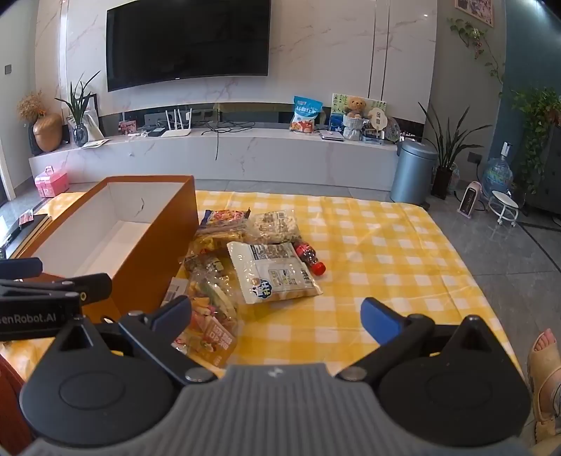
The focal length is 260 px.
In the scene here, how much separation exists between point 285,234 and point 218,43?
1.460m

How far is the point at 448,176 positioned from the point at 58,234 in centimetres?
201.4

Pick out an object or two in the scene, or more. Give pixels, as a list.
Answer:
- sandal (547, 354)

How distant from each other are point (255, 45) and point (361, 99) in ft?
2.488

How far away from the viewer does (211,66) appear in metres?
1.342

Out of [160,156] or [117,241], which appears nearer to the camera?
[117,241]

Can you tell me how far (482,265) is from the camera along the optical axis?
1036 millimetres

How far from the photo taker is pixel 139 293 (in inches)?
12.39

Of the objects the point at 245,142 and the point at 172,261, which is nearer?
the point at 172,261

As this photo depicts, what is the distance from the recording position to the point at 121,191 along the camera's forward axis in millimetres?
480

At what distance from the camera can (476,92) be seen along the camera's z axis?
4.374 feet

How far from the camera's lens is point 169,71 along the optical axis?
1.349 metres

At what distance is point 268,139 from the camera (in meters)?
1.489

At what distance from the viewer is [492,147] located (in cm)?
153.2

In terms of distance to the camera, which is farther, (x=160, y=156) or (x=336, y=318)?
(x=160, y=156)

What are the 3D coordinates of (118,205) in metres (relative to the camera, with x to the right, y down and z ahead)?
(-0.351, -0.068, 0.500)

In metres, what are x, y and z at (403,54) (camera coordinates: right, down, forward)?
(0.836, -1.213, 1.290)

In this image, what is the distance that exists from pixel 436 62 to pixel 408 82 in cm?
29.7
